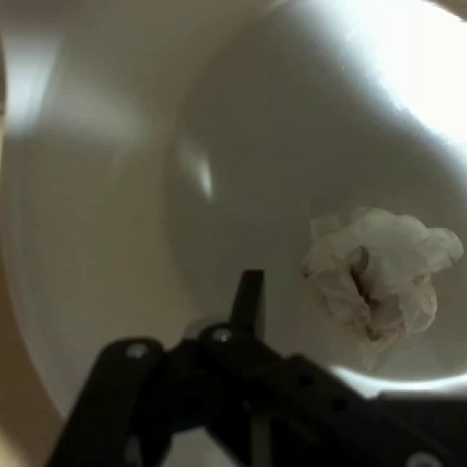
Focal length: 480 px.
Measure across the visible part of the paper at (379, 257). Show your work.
Physical span ≈ 5.6 cm
Endpoints: (350, 213), (427, 329)
Span in the image = √((427 - 350)² + (329 - 213)²) = 139 px
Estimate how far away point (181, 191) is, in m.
0.198
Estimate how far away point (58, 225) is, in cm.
12.9
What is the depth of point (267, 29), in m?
0.187
